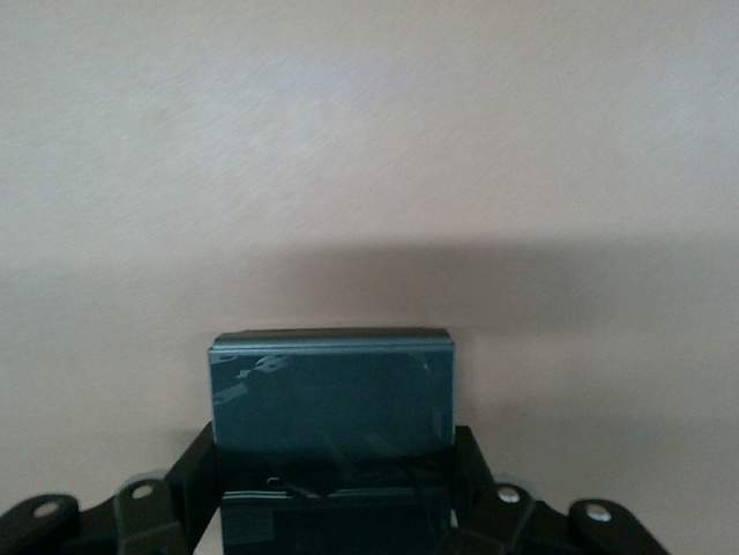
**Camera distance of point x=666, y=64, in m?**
0.133 m

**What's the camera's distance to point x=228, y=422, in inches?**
5.3 in

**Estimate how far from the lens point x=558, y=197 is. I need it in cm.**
13.9 cm

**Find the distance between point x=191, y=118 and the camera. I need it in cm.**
13.6 cm

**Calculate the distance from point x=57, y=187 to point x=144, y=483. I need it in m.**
0.094 m

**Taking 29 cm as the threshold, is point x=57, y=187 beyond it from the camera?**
No

